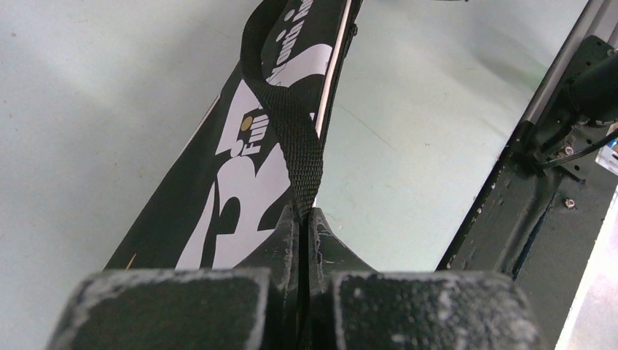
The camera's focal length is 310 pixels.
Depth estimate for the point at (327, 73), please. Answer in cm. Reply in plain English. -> The point at (327, 73) is at a depth of 16.5 centimetres.
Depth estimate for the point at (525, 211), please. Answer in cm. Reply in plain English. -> The point at (525, 211) is at a depth of 31.9 centimetres.
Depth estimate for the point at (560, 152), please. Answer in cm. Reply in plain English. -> The point at (560, 152) is at a depth of 33.3 centimetres.
